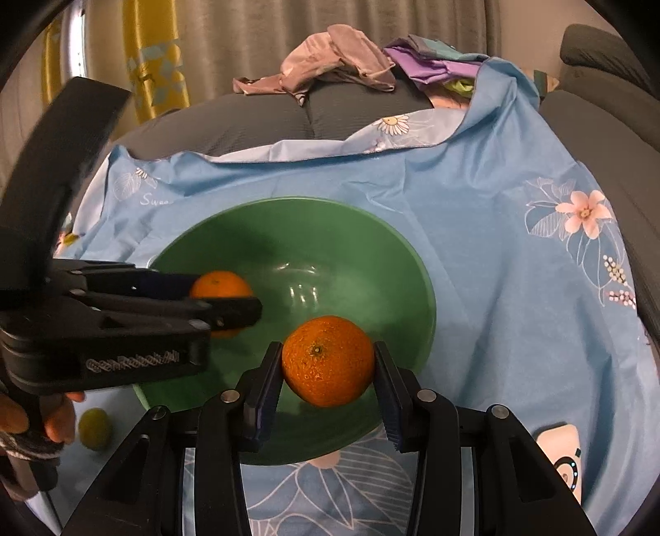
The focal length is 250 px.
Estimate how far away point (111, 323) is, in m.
0.06
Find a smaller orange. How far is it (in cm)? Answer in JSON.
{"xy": [218, 283], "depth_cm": 14.8}
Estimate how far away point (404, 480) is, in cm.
12.3
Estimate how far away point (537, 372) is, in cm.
16.7
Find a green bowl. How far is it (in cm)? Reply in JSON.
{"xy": [310, 257], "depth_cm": 24.8}
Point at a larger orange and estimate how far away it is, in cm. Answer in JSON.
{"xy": [328, 354], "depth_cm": 9.8}
